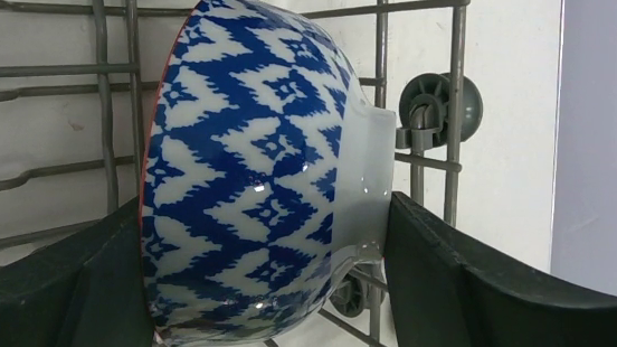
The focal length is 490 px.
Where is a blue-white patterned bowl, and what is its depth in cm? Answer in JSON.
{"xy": [268, 167], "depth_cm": 11.0}
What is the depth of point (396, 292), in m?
0.122
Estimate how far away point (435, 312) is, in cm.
9.2
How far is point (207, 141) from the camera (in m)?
0.107
